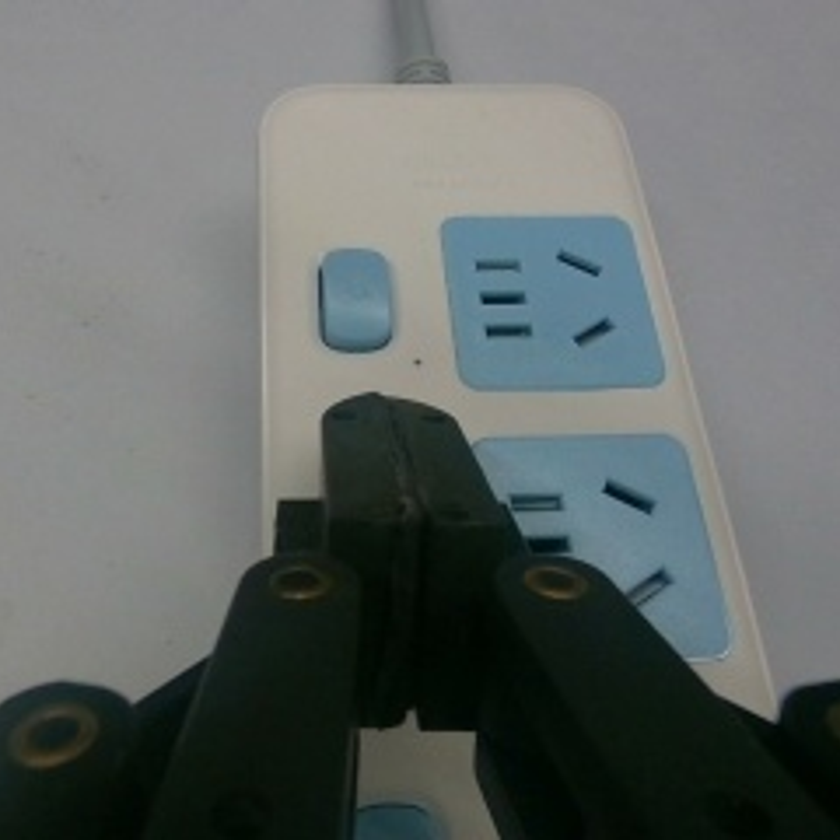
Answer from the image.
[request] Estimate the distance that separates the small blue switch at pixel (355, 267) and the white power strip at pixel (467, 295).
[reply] 1.9 centimetres.
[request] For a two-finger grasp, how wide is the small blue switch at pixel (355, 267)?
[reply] 1.1 centimetres.
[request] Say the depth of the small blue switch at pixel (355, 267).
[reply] 12.7 centimetres.
